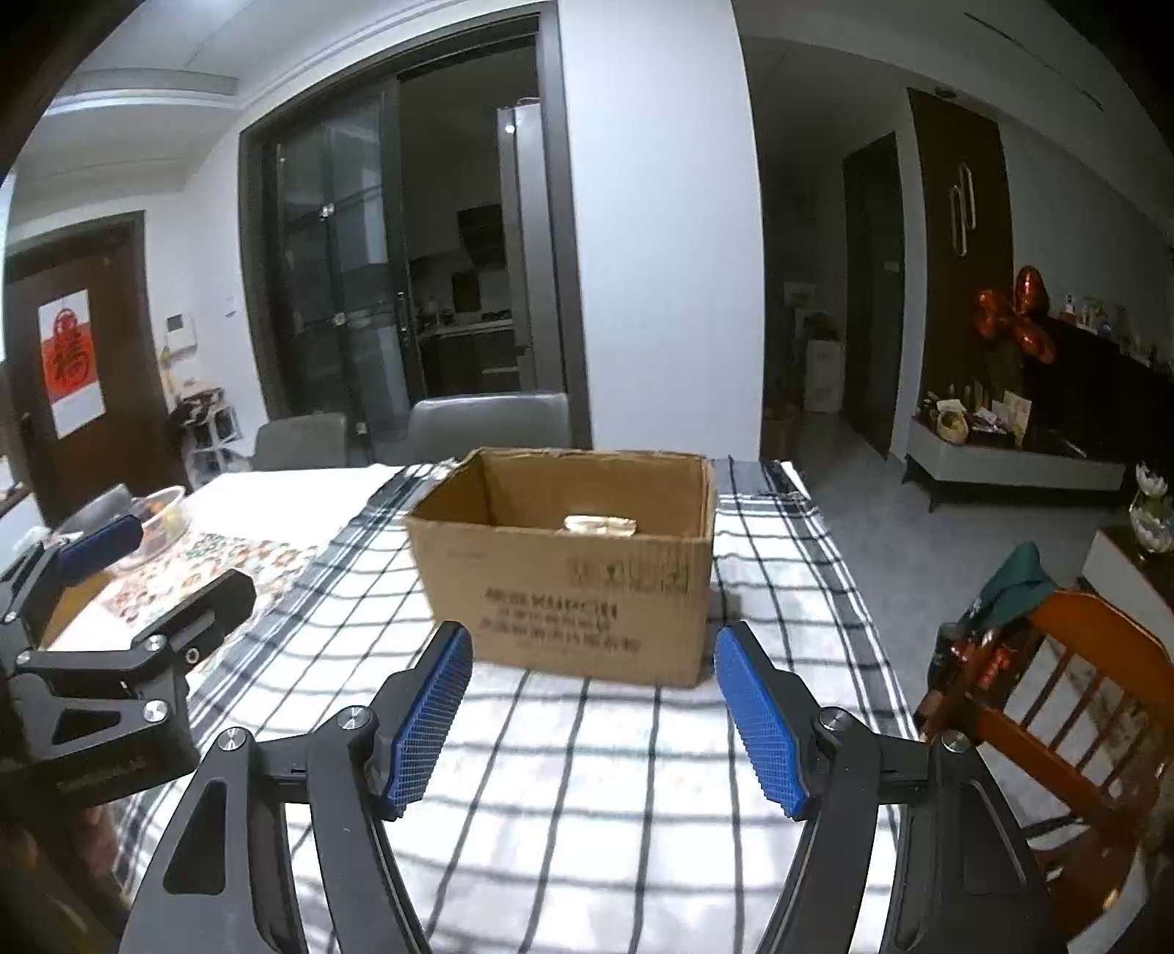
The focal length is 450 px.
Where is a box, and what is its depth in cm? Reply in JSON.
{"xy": [548, 597], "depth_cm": 32.8}
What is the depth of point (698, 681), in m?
0.358
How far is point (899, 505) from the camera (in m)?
1.956
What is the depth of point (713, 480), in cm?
35.5
